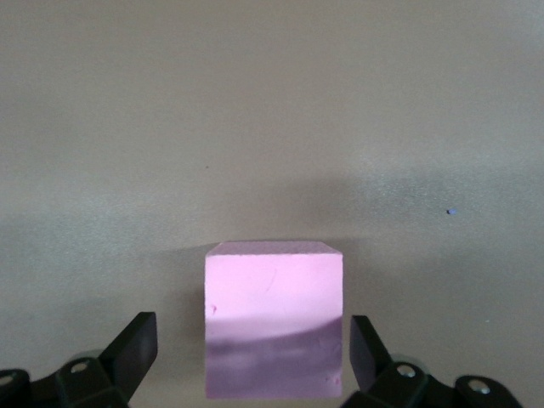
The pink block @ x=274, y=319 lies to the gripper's right.
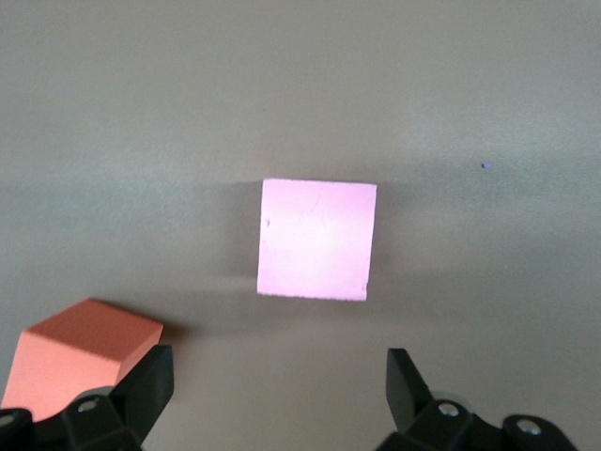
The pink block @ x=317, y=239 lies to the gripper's right.
